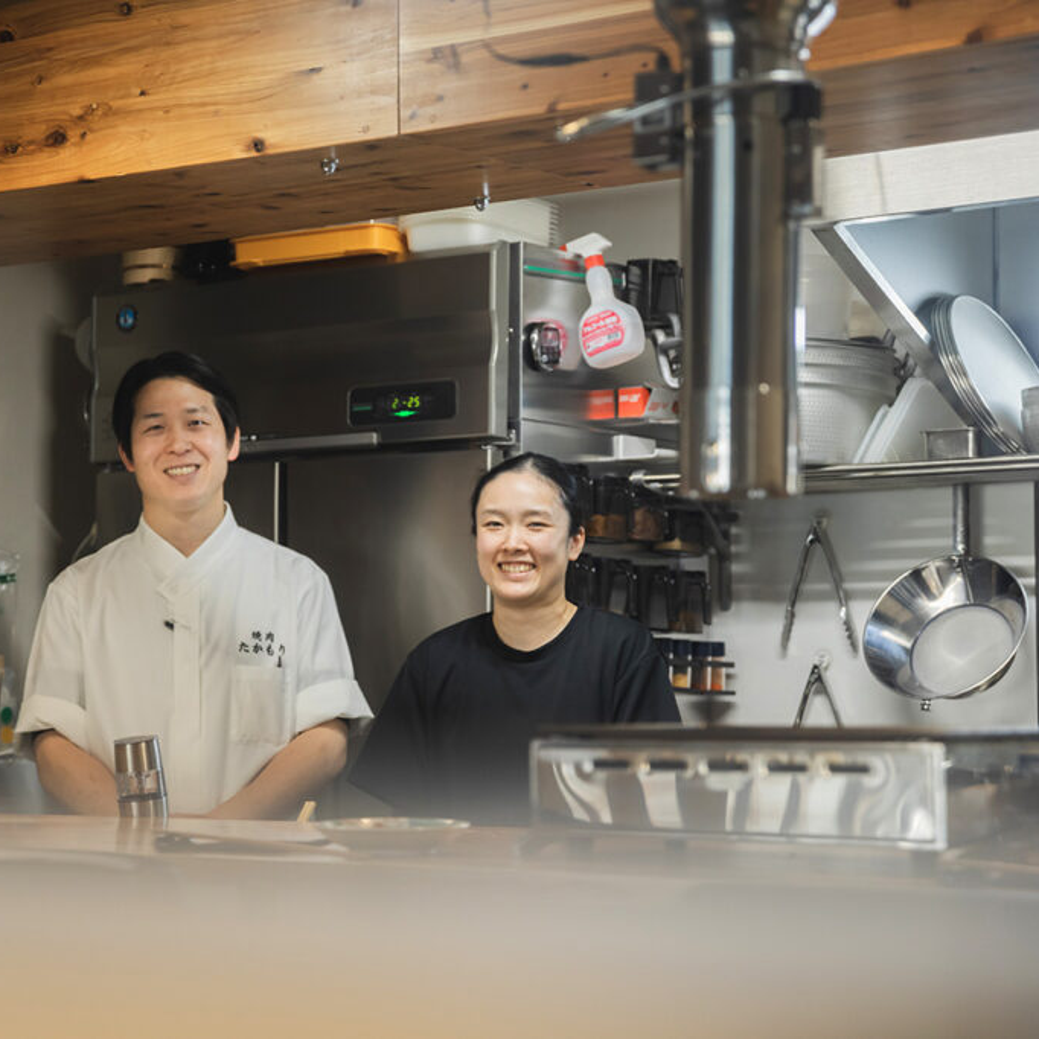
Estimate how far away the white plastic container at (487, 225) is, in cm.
398.2
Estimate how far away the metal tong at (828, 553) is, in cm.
414.1
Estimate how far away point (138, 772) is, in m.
1.865
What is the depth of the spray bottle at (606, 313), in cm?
376.6
